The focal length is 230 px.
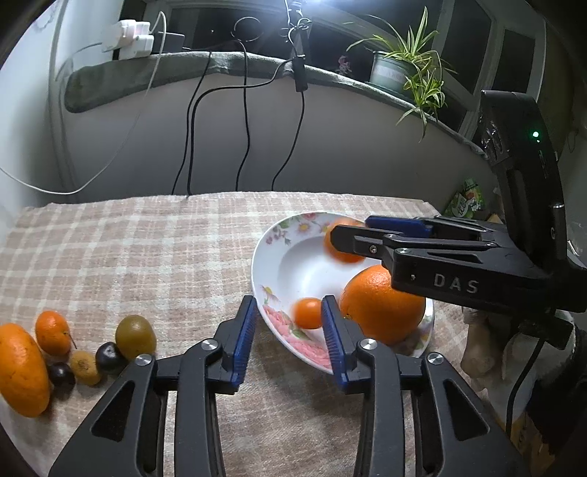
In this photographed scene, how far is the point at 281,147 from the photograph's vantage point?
41.9 cm

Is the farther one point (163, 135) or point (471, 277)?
point (163, 135)

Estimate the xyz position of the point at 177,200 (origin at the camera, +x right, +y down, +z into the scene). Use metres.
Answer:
(-0.147, -0.057, 0.267)

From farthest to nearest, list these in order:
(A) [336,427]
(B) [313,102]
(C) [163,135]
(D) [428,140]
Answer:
1. (D) [428,140]
2. (B) [313,102]
3. (C) [163,135]
4. (A) [336,427]

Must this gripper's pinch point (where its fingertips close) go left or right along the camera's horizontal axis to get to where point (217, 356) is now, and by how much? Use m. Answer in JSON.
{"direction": "left", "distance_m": 0.027}

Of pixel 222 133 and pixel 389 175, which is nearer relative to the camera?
pixel 222 133

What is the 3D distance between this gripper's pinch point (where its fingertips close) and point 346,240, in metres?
0.059

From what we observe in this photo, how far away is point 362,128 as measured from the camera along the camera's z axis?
0.429m

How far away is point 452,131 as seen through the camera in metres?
0.479

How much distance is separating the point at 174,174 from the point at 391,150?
49.8 centimetres

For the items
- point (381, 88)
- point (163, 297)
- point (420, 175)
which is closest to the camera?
point (163, 297)

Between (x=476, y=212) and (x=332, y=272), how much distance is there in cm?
75.0

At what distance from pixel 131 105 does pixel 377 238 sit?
0.423 m

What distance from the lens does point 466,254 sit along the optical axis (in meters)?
0.077

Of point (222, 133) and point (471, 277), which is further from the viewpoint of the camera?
point (222, 133)

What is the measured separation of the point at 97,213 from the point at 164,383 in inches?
10.56

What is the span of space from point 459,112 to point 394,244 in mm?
2043

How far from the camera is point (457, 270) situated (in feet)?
0.245

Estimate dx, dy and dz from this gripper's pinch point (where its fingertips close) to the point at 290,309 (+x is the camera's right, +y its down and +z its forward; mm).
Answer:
(1, 17, 44)

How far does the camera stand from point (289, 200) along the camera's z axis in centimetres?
31.8

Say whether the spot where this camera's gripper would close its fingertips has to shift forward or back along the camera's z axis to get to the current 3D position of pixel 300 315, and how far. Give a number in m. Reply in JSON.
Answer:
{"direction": "forward", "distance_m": 0.031}

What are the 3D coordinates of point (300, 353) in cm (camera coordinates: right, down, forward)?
(0.7, 7.0, 13.2)

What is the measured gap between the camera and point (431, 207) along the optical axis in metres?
0.428

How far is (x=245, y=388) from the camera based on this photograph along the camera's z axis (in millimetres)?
135

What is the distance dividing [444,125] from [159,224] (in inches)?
27.68

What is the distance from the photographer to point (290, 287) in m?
0.196

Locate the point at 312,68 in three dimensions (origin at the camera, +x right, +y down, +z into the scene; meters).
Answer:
(0.042, -0.321, 0.319)
